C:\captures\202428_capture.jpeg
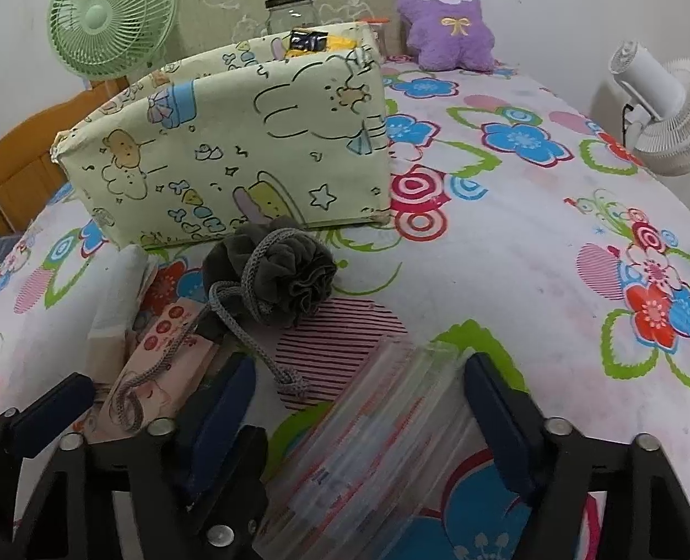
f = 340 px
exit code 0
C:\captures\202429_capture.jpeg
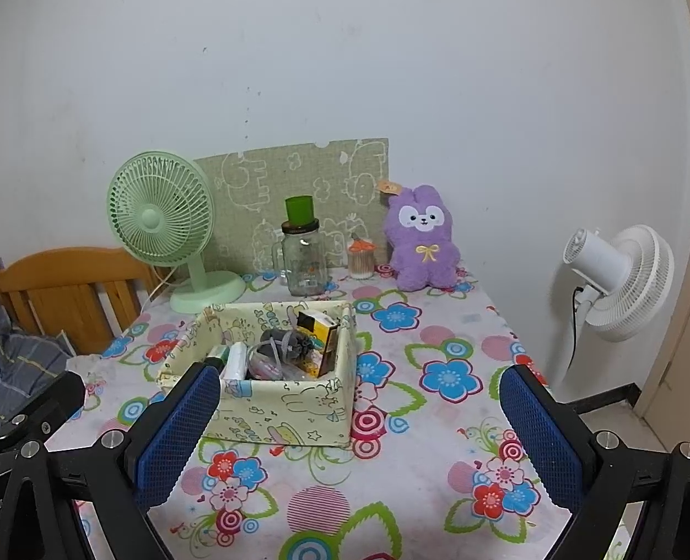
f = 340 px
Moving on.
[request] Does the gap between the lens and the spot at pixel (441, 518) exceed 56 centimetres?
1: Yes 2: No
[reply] 2
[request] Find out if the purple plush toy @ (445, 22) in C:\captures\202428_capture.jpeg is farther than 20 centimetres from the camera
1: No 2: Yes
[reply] 2
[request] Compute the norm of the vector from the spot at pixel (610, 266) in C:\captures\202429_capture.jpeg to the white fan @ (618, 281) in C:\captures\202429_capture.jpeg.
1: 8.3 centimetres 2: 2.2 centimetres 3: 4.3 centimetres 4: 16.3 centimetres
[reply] 3
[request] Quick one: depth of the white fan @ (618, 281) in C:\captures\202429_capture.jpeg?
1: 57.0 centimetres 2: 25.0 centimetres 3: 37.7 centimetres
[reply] 1
